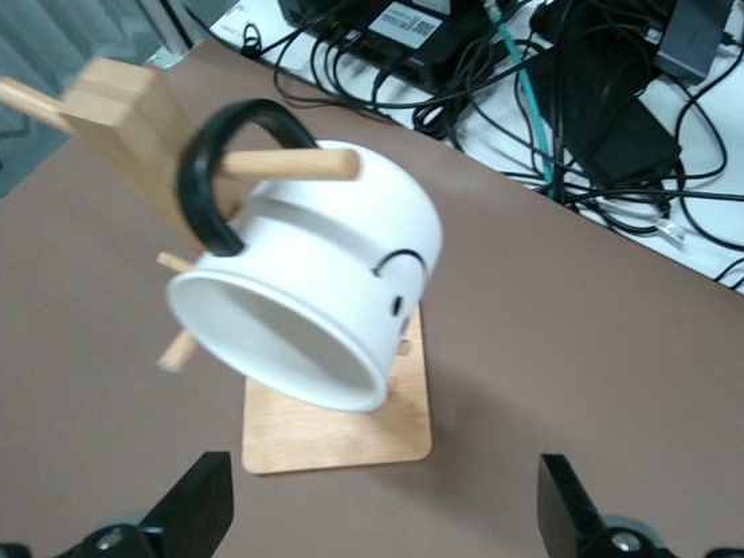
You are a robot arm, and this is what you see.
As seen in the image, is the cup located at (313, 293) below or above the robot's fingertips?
above
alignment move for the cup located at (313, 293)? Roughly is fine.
3 cm to the left and 6 cm up
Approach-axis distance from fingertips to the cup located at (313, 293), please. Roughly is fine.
2 cm
